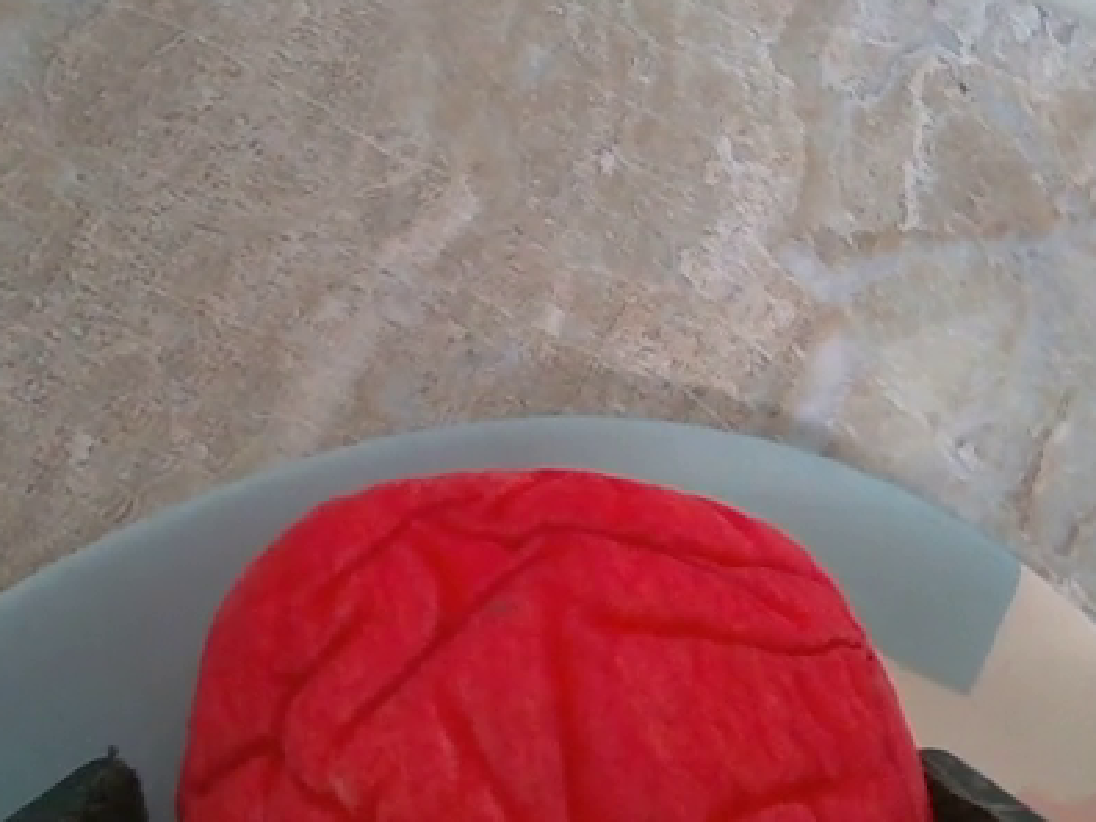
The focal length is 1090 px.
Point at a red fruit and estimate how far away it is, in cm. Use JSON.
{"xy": [549, 798], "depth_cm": 7.1}
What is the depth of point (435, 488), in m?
0.092
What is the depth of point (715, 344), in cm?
15.4
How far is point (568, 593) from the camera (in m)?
0.082
